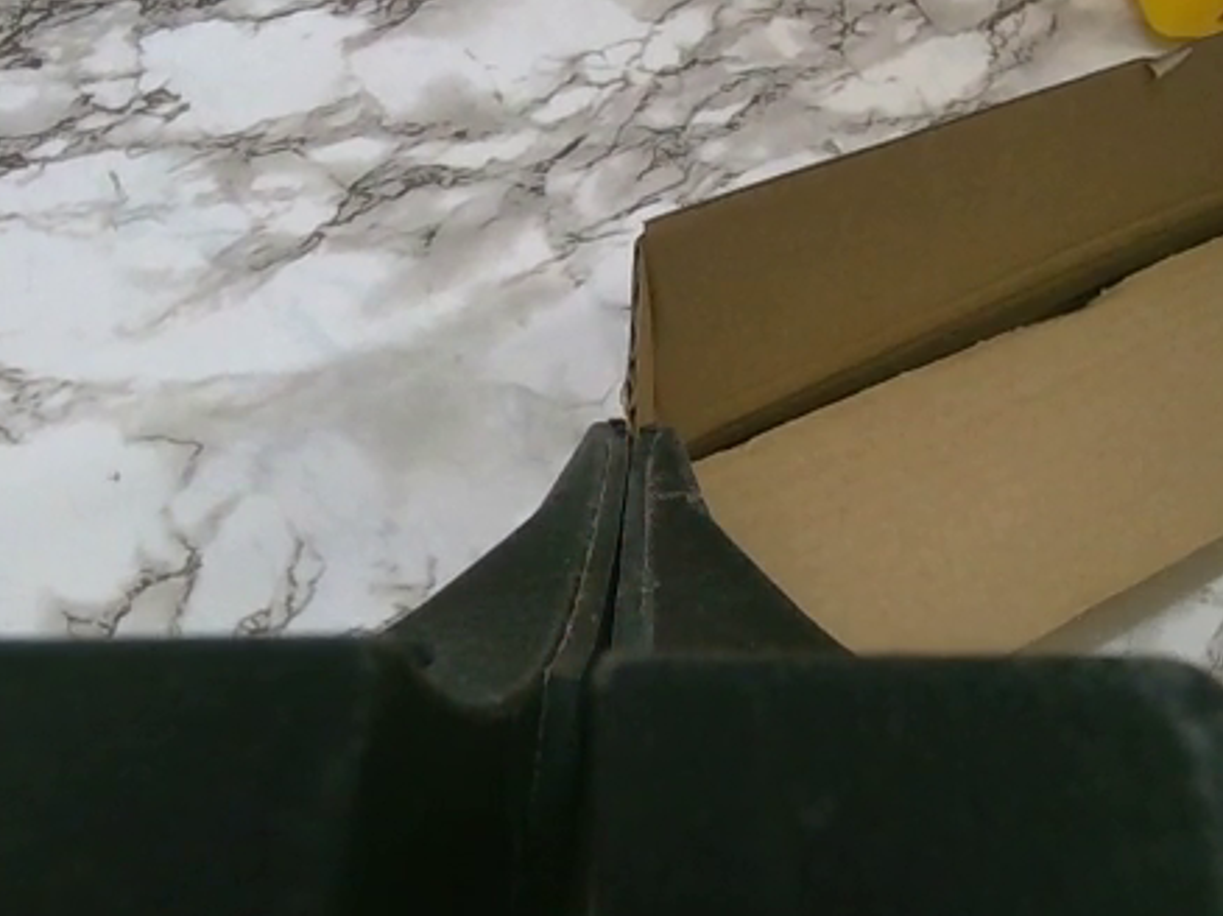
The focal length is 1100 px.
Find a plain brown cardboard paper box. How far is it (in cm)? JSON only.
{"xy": [984, 367], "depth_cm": 19.5}
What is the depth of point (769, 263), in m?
0.162
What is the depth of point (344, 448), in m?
0.278
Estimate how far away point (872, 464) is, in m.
0.183
